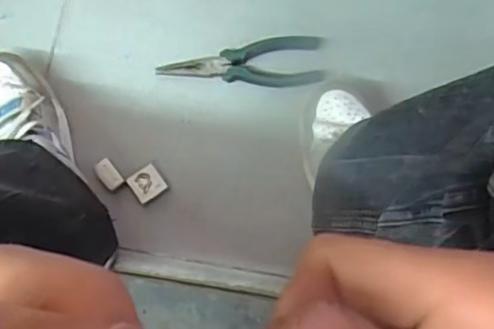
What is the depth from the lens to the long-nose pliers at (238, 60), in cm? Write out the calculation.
Edge pixels: (155, 71), (324, 71)
Physical size across the line of sight ≈ 20.5 cm
Apparent size = 324 - 155 = 169 px
Focal length ≈ 550 px
Distance = focal length · physical size / apparent size = 550 · 20.5 / 169 = 66.7 cm
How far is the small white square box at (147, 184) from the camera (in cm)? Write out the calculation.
Edge pixels: (133, 193), (161, 175)
Physical size across the line of sight ≈ 3.9 cm
Apparent size = √((161 - 133)² + (193 - 175)²) = 33 px
Distance = focal length · physical size / apparent size = 550 · 3.9 / 33 = 65.0 cm
